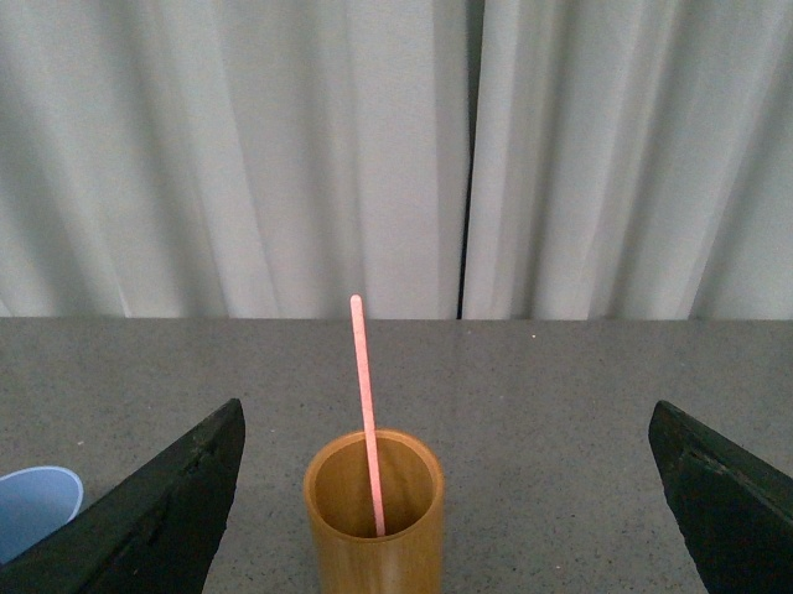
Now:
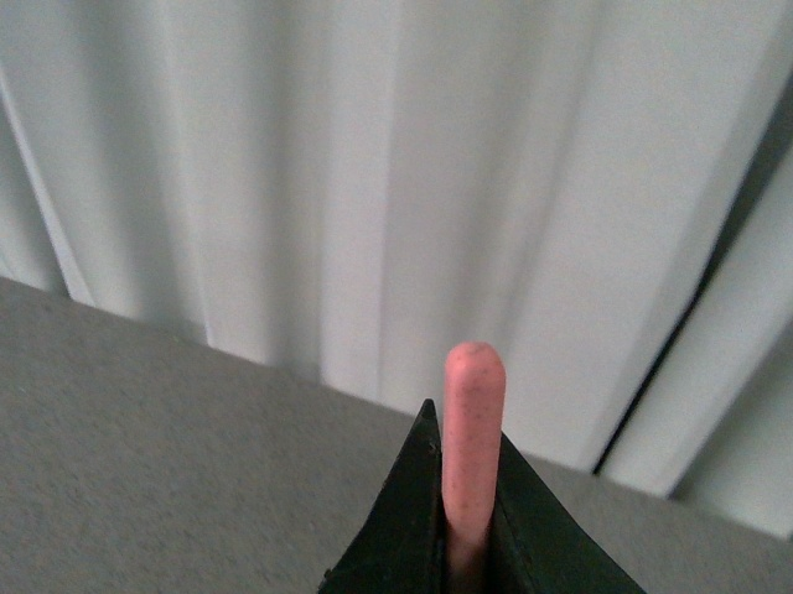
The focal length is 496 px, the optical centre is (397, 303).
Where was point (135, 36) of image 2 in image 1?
[17, 69]
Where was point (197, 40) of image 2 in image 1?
[73, 61]
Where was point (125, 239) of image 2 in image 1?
[33, 248]
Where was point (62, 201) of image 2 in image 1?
out of view
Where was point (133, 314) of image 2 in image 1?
[52, 318]
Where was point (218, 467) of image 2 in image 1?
[160, 384]
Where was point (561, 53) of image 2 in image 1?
[329, 27]
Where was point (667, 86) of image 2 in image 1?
[390, 32]
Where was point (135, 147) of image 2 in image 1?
[30, 164]
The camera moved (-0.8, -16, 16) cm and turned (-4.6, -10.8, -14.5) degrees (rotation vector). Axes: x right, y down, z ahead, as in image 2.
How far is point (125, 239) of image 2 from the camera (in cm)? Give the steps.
Match in image 1: (33, 248)
Lens distortion: small
Corrected for the turn = (33, 248) rotated by (4.6, 10.8, 14.5) degrees = (182, 145)
Parallax in y = 145 - 239 = -94 px
Pixels from centre = 145 - 303 = -158 px
Depth = (focal length × move down - pixels from centre × move ahead) / parallax = (496 × (-16) - (-158) × 16) / (-94) = (-7936 - (-2528)) / (-94) = -5408 / (-94) = 57.5 cm
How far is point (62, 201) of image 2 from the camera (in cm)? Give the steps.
Match in image 1: out of view, so can't triangulate
Depth ≈ 53.6 cm
